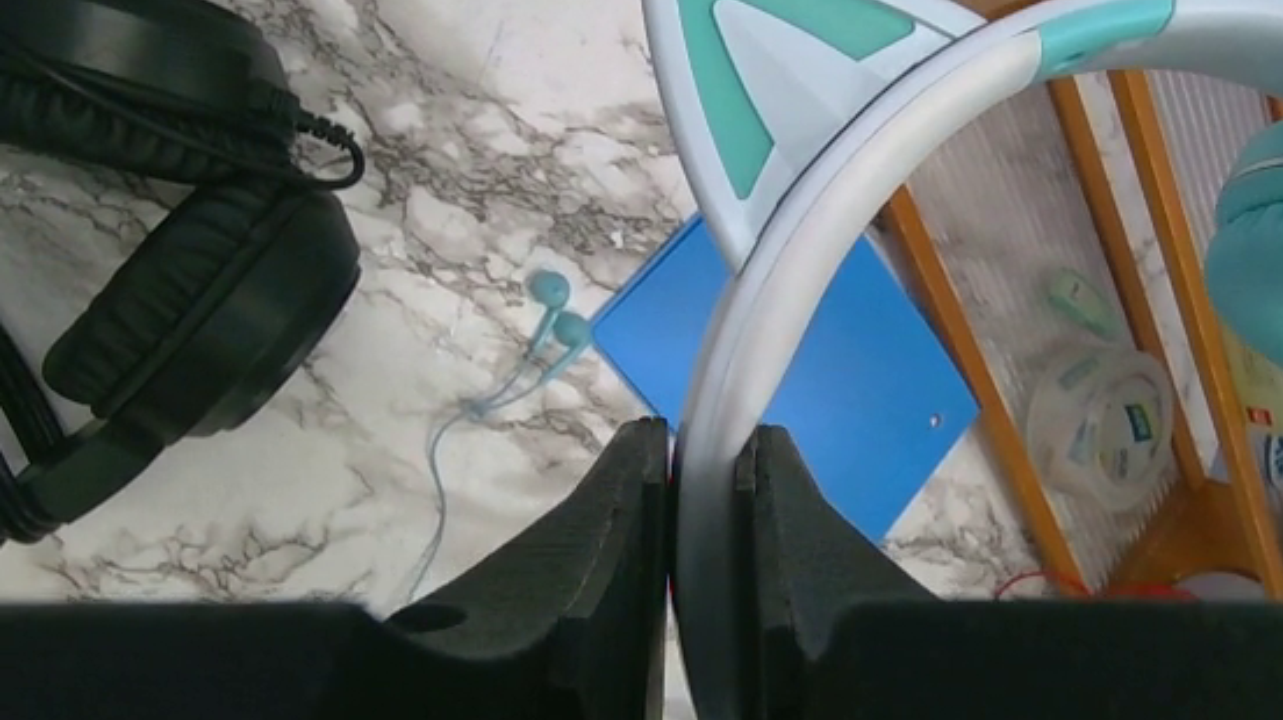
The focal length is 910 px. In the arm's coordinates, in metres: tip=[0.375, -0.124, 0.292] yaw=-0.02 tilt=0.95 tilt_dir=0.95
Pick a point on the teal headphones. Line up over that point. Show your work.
Teal headphones: at (814, 73)
Going straight down, the gripper lands at: (308, 302)
Offset right in the image ≈ 0.011 m
Offset up in the image ≈ 0.058 m
Image right, in the arm's axes = (cos(yaw), sin(yaw)) = (cos(-0.02), sin(-0.02)) = (1.000, -0.020)
Image up, in the arm's axes = (-sin(yaw), cos(yaw)) = (0.020, 1.000)
Move = offset right × image right + offset up × image up = 0.011 × (1.000, -0.020) + 0.058 × (0.020, 1.000) = (0.012, 0.058) m
New position = tip + move = (0.375, -0.124) + (0.012, 0.058) = (0.387, -0.066) m
Distance to move = √(0.012² + 0.058²) = 0.059 m
Lined up to begin with (within 0.02 m)? 0.059 ≥ 0.02, so no
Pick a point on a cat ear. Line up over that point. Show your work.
Cat ear: at (777, 38)
Going straight down, the gripper lands at: (308, 302)
Offset right in the image ≈ 0.007 m
Offset up in the image ≈ 0.064 m
Image right, in the arm's axes = (cos(yaw), sin(yaw)) = (cos(-0.02), sin(-0.02)) = (1.000, -0.020)
Image up, in the arm's axes = (-sin(yaw), cos(yaw)) = (0.020, 1.000)
Move = offset right × image right + offset up × image up = 0.007 × (1.000, -0.020) + 0.064 × (0.020, 1.000) = (0.008, 0.064) m
New position = tip + move = (0.375, -0.124) + (0.008, 0.064) = (0.383, -0.060) m
Distance to move = √(0.008² + 0.064²) = 0.064 m
Lined up to begin with (within 0.02 m)? 0.064 ≥ 0.02, so no
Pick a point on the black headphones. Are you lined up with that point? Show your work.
Black headphones: at (126, 73)
Going straight down, the gripper lands at: (308, 302)
Offset right in the image ≈ -0.062 m
Offset up in the image ≈ 0.074 m
Image right, in the arm's axes = (cos(yaw), sin(yaw)) = (cos(-0.02), sin(-0.02)) = (1.000, -0.020)
Image up, in the arm's axes = (-sin(yaw), cos(yaw)) = (0.020, 1.000)
Move = offset right × image right + offset up × image up = -0.062 × (1.000, -0.020) + 0.074 × (0.020, 1.000) = (-0.061, 0.075) m
New position = tip + move = (0.375, -0.124) + (-0.061, 0.075) = (0.314, -0.049) m
Distance to move = √((-0.061)² + 0.075²) = 0.097 m
Lined up (within 0.02 m)? 0.097 ≥ 0.02, so no
